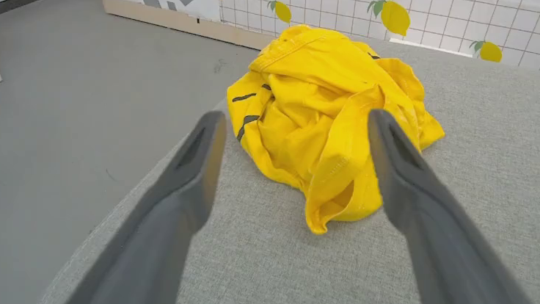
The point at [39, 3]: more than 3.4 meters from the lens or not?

no

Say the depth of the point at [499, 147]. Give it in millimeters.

316 millimeters, roughly.

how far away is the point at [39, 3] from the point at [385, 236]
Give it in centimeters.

Close to 189.6 centimeters.

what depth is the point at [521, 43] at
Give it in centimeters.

84.2 centimeters.

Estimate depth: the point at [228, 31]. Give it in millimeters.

The point at [228, 31] sits about 1216 millimeters away.

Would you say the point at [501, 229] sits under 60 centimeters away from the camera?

yes

